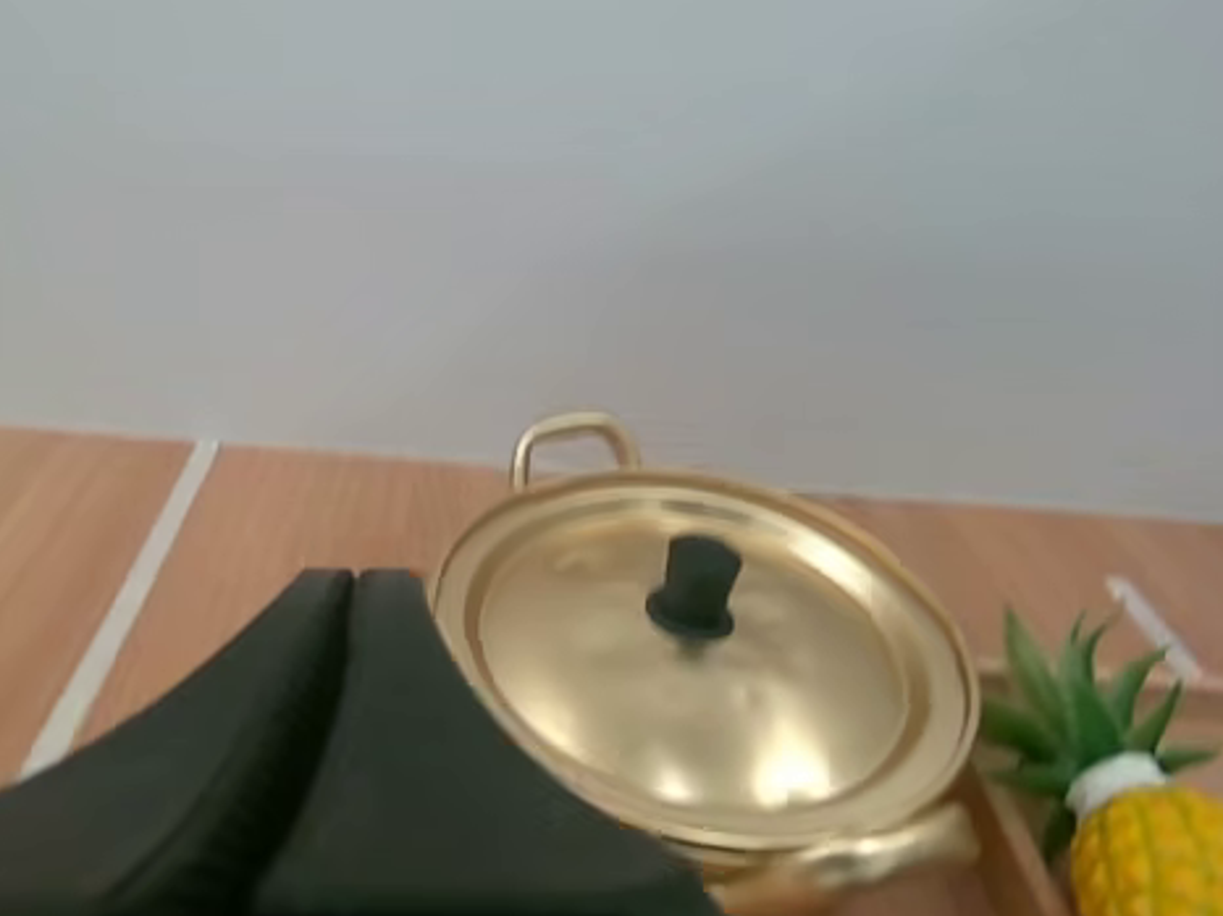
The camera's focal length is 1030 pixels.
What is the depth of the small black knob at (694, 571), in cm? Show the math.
Actual span ≈ 3.1 cm
Edge pixels: (687, 635), (699, 536)
Span in pixels = √((699 − 687)² + (635 − 536)²) = 100 px
Depth = focal length × actual span / span in pixels = 1030 × 3.1 / 100 = 31.9 cm
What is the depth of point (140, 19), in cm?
44.3
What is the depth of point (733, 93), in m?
0.445
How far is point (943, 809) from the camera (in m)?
0.243
